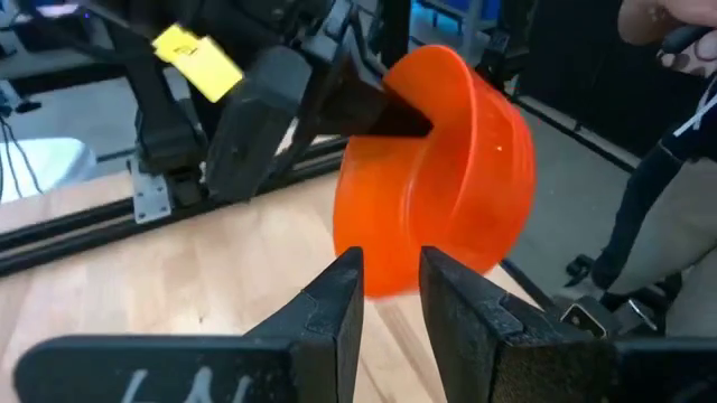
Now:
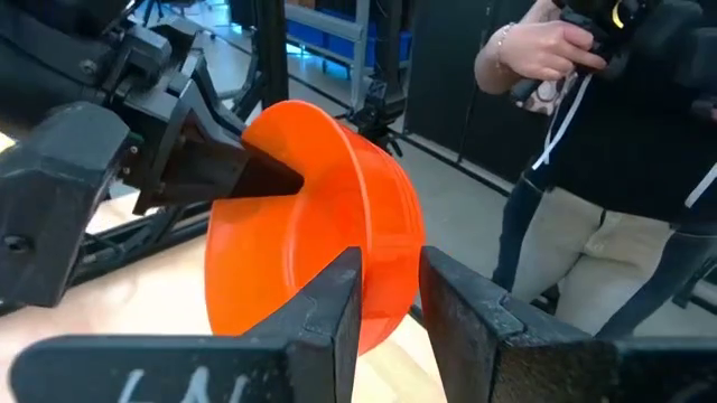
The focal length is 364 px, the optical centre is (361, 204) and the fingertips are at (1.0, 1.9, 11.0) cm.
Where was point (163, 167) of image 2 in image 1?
[322, 103]
